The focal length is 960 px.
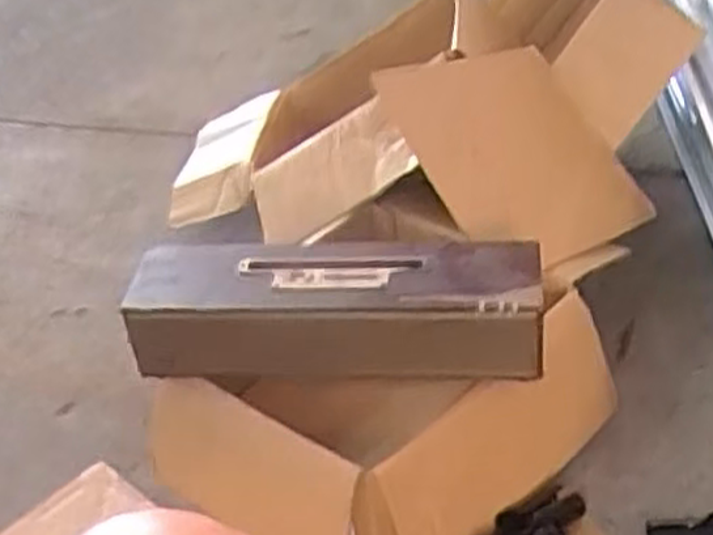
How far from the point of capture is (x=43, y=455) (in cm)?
109.9

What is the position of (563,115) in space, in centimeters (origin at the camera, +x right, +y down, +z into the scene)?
(24.7, -18.2, 113.6)

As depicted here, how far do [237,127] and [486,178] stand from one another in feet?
1.81

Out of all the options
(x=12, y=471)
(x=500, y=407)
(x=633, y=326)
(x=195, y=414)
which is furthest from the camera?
(x=633, y=326)

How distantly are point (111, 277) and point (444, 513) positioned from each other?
0.70 metres

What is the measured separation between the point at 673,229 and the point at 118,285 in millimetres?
780

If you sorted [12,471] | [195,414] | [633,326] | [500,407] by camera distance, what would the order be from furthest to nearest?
[633,326] → [12,471] → [195,414] → [500,407]

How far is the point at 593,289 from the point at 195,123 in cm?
87.0

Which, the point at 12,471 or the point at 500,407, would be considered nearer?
the point at 500,407

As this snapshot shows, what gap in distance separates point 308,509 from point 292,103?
755mm

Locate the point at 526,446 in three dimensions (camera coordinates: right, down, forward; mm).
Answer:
(155, 164, 874)

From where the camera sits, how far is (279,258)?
3.075 feet

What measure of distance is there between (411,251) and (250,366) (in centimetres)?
19.0

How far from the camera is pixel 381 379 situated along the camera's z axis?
902mm

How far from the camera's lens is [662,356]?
113.1 centimetres

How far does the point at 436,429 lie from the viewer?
0.84 metres

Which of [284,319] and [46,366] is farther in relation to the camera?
[46,366]

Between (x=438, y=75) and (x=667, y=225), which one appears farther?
(x=667, y=225)

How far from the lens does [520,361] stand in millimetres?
866

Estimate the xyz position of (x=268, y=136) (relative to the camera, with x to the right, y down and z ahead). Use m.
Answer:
(-0.144, -0.215, 1.566)

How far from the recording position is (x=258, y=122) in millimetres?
1495

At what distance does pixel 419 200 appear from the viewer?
1.17 metres

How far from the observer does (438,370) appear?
2.904 feet
